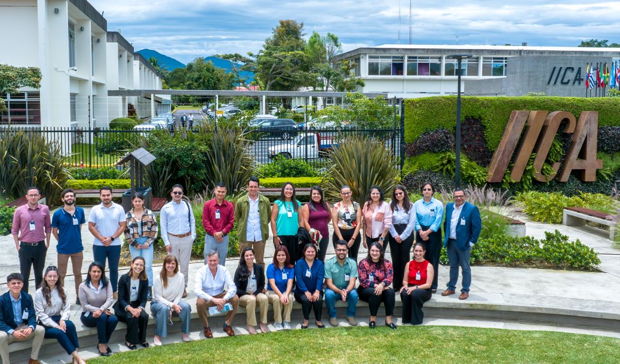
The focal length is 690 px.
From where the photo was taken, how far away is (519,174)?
17.5 metres

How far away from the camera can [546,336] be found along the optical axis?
8307 mm

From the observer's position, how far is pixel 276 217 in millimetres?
9124

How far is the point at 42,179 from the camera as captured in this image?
15.7 meters

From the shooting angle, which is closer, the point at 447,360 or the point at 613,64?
the point at 447,360

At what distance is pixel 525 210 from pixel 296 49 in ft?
161

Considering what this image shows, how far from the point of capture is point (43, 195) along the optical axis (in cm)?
1592

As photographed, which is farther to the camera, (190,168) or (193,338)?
(190,168)

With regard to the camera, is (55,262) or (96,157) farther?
(96,157)

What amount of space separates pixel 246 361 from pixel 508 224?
274 inches

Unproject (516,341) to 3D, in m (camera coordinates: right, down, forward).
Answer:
(2.37, 1.84, 8.09)

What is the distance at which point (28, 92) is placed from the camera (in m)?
30.1

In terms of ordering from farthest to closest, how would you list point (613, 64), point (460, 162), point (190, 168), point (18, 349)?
point (613, 64) → point (460, 162) → point (190, 168) → point (18, 349)

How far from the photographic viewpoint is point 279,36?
7087cm

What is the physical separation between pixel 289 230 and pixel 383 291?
4.81 feet

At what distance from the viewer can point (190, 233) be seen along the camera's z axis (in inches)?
354

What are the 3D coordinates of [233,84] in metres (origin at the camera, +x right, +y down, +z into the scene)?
(-7.84, -9.98, 70.64)

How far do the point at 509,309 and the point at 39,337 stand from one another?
5673 mm

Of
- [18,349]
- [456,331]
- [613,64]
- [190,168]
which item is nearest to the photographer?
[18,349]

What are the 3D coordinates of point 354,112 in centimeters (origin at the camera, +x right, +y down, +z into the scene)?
(164, -257, 2586)

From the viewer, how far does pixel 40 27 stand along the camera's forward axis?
28488 mm

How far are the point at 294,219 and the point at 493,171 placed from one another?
9505 millimetres

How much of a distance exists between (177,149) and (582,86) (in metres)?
13.0
